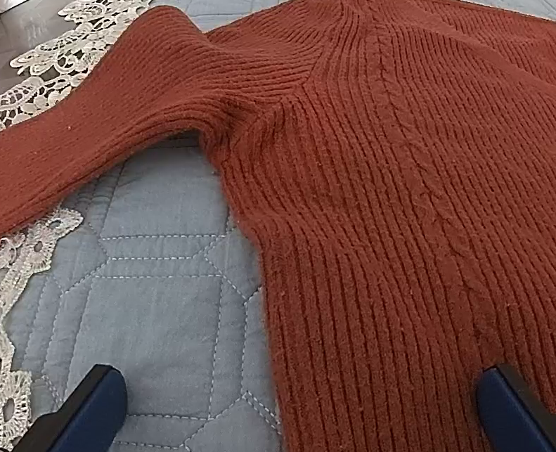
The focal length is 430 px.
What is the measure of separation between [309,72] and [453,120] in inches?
2.53

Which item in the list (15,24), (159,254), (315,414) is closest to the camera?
(315,414)

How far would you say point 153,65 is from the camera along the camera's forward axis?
174mm

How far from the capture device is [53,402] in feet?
0.347

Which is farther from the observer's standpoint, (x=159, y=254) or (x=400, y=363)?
(x=159, y=254)

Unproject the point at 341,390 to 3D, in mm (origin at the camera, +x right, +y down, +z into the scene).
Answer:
(15, 40, 100)

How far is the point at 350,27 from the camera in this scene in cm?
21.1

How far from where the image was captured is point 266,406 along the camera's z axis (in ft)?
0.350

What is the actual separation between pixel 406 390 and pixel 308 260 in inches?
1.77

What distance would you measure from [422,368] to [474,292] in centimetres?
2.8

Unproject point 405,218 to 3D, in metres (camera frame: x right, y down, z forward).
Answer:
(0.040, -0.002, 0.131)

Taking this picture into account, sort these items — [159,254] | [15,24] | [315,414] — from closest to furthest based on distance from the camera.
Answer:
[315,414] → [159,254] → [15,24]

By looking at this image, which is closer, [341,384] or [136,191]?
[341,384]

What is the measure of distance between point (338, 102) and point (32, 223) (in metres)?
0.128

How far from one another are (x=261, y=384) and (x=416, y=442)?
0.143 ft

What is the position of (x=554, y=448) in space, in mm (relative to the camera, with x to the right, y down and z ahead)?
(54, 43, 64)

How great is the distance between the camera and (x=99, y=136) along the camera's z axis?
0.158 m

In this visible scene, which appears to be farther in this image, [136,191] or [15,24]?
[15,24]

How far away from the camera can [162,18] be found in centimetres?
19.1

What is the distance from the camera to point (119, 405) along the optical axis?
0.100 meters

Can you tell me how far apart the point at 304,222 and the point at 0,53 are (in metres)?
0.297

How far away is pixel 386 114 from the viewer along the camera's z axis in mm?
161

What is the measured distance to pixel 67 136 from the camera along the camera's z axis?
16.3 centimetres
